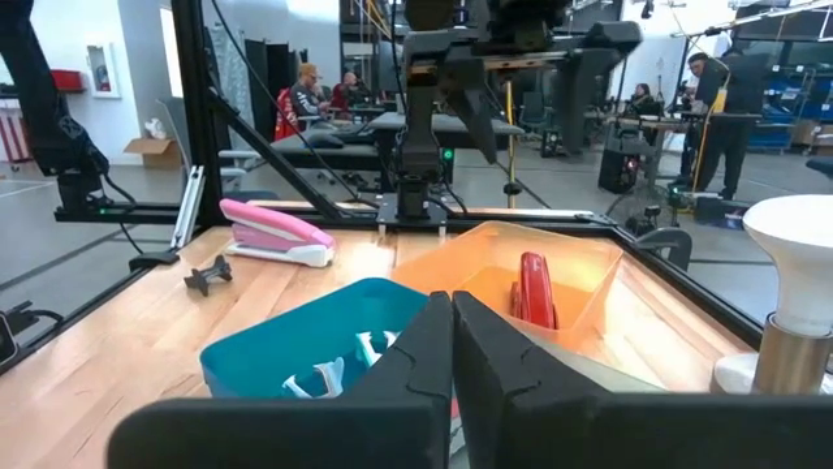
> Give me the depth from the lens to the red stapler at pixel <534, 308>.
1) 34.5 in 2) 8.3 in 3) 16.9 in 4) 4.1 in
3
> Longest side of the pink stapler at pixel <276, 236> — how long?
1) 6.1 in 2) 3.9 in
1
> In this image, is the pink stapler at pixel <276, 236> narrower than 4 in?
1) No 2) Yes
2
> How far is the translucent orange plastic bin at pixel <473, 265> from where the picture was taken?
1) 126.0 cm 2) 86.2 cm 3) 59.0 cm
3
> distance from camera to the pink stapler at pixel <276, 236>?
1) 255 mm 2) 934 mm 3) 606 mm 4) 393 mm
3
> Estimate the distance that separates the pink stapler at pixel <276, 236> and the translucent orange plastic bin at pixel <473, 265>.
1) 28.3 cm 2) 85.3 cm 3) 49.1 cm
1
